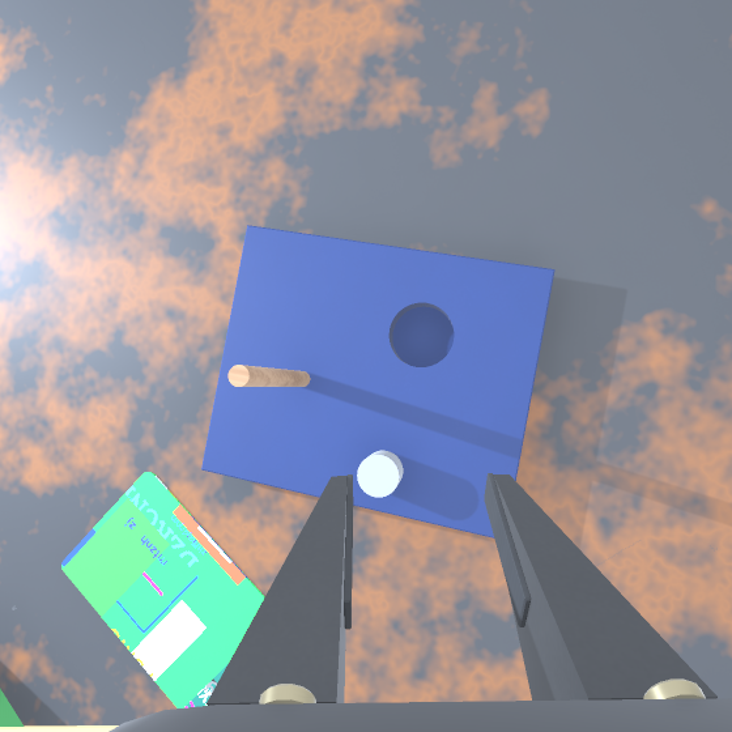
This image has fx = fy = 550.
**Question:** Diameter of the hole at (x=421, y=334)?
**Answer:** 2.2 cm

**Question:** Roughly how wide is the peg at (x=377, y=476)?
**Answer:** 1.3 cm

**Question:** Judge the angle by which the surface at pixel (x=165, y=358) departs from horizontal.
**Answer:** 0°

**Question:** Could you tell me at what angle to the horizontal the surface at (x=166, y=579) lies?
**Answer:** 0°

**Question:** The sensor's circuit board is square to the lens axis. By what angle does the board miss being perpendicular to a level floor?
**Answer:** 80°

